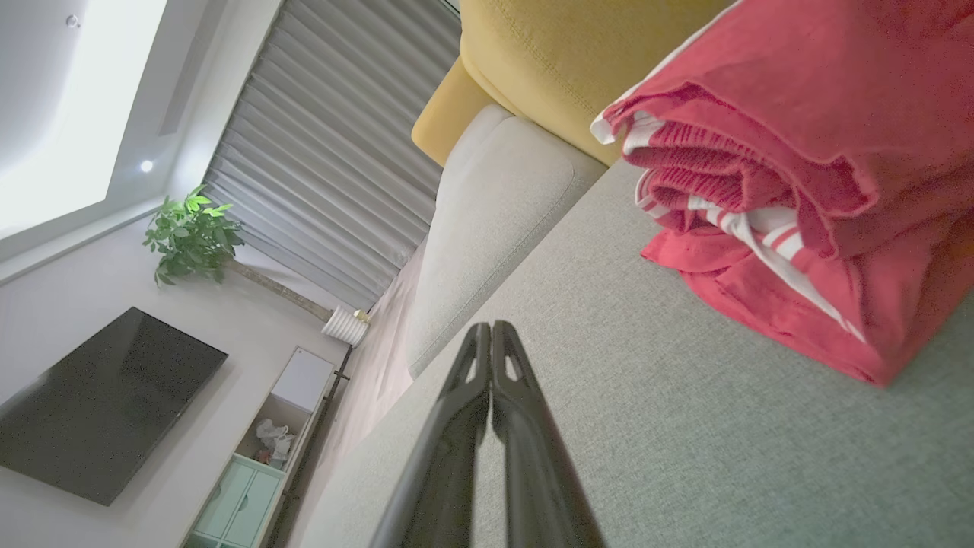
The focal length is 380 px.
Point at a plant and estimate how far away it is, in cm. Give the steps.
Position in the image: (191, 236)
Edge pixels: (180, 201), (205, 277)
Span in the image = √((205 − 180)² + (277 − 201)²) = 80 px
Physical span ≈ 67.6 cm
Depth = focal length × physical span / span in the image = 380 × 67.6 / 80 = 321.1 cm
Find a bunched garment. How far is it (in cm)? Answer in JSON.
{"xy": [807, 191], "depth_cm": 11.7}
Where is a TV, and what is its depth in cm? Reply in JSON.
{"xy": [99, 403], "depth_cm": 210.3}
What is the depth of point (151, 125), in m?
3.036
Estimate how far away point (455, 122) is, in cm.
268.7
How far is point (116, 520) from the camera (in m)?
1.856
